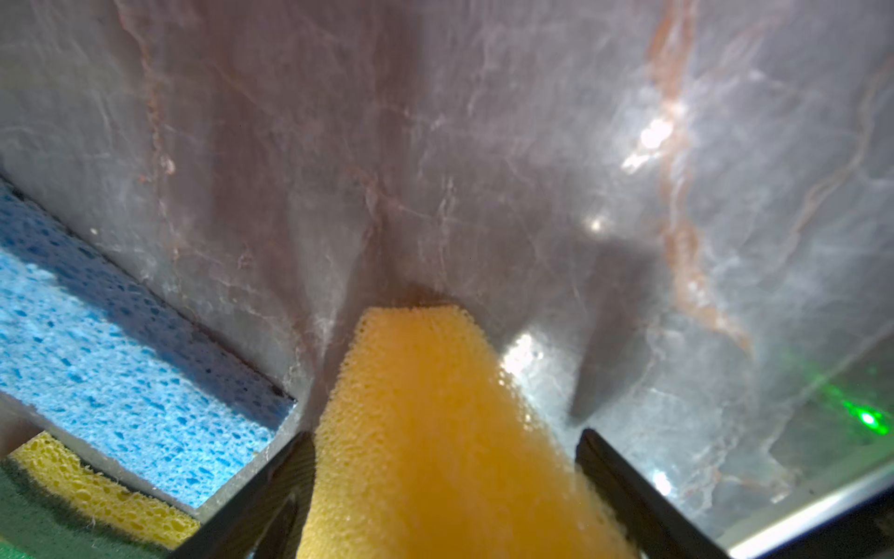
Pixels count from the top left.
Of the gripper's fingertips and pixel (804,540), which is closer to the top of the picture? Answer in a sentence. The gripper's fingertips are closer to the top edge than pixel (804,540).
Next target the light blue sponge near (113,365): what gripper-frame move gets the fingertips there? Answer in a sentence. My fingers reach the light blue sponge near (113,365) once I move 0.107 m left, 0.015 m up and 0.019 m forward.
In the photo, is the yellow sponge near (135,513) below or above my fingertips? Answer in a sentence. In the photo, the yellow sponge near (135,513) is below the fingertips.
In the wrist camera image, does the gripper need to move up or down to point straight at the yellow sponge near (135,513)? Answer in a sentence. Seen from the hand camera, aiming at the yellow sponge near (135,513) calls for a shift down.
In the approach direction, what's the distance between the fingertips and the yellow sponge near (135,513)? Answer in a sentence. The along-axis distance from the fingertips to the yellow sponge near (135,513) works out to 0.031 m.
